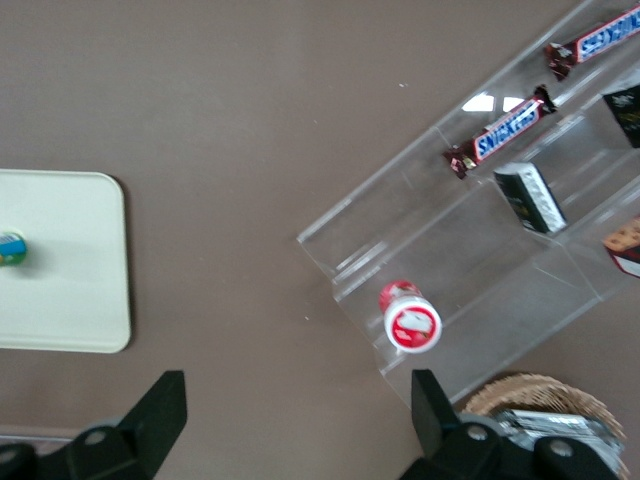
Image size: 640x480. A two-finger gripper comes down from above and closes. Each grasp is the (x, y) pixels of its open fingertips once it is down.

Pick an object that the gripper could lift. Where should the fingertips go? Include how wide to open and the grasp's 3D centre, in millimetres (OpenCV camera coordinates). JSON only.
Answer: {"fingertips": [[481, 117], [503, 150]], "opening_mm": 51, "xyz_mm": [216, -137, 494]}

